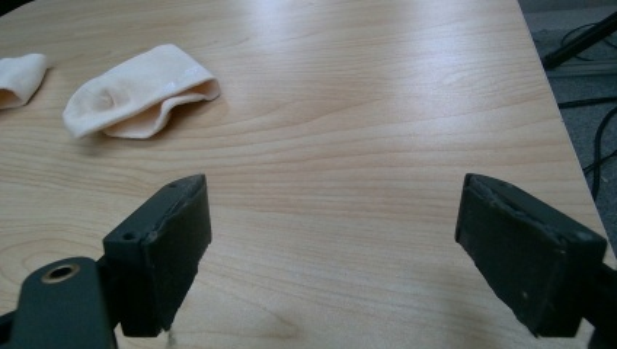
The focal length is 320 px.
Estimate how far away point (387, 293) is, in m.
0.12
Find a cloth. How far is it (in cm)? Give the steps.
Pixel: (121, 105)
Edge pixels: (72, 134), (200, 64)
Size in pixels = sqrt((200 - 72)**2 + (134 - 64)**2) = 146 px
True size ~ 9.7 cm
Distance = focal length * true size / size in pixels = 320 * 9.7 / 146 = 21.3 cm
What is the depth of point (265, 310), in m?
0.12
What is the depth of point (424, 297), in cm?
11.1
